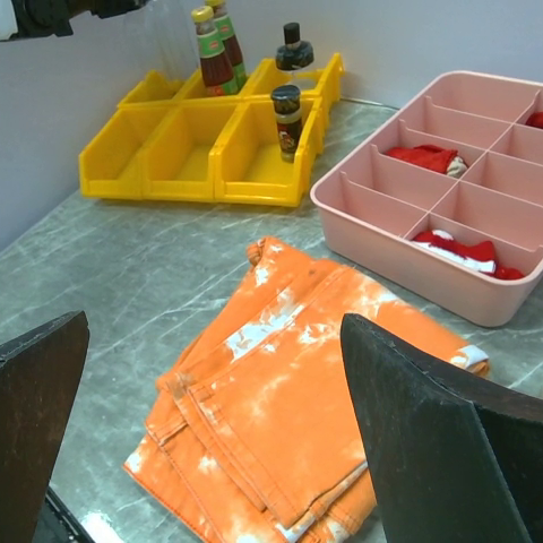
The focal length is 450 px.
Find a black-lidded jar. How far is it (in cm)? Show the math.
Pixel: (287, 95)
Edges: (285, 85), (289, 162)
Span in pixels = √((289 − 285)² + (162 − 85)²) = 77 px
Actual span ≈ 11.1 cm
Depth = focal length × actual span / span in pixels = 450 × 11.1 / 77 = 64.9 cm
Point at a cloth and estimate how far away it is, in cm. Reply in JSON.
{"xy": [249, 451], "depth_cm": 38.0}
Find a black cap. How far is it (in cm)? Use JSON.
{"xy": [292, 33], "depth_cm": 66.0}
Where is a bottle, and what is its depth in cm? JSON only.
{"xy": [224, 25], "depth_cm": 70.5}
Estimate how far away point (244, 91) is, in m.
0.70
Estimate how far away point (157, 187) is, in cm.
66.0
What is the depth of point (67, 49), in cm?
73.6
